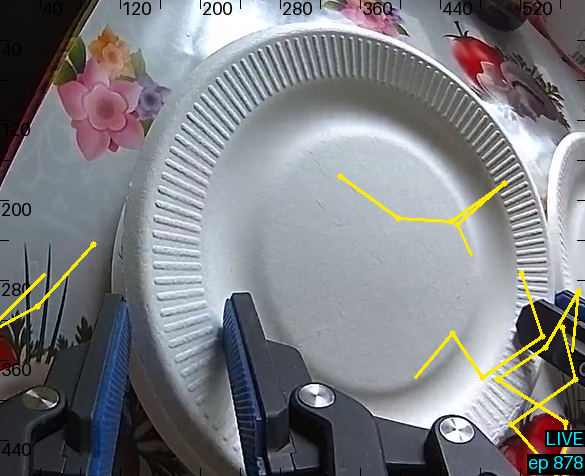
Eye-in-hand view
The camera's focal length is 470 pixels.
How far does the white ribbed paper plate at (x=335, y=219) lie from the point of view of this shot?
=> Roughly 16.7 cm.
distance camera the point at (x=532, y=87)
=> It's 31.1 cm away.
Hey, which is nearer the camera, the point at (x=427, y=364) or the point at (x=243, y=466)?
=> Looks like the point at (x=243, y=466).
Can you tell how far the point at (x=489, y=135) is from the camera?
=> Somewhere near 19.5 cm.
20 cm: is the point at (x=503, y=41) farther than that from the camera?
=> yes
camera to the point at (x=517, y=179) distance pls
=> 19.2 cm.
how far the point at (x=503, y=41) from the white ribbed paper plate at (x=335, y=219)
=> I'd say 27.4 cm.
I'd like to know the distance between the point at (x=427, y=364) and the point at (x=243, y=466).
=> It comes to 7.8 cm.
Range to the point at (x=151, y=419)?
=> 12.3 cm or so.
